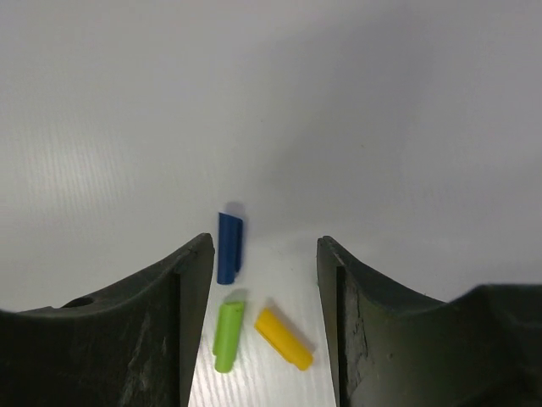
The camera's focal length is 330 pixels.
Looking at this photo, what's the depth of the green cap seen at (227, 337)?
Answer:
19.5 centimetres.
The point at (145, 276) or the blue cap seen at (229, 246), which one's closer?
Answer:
The point at (145, 276).
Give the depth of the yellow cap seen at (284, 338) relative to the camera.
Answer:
19.2 centimetres.
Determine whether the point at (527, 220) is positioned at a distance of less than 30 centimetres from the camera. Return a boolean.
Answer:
True
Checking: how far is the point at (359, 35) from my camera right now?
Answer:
19.8 centimetres.
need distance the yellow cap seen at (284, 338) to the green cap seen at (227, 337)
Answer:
3.3 centimetres.
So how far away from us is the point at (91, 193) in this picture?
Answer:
20.7 centimetres.
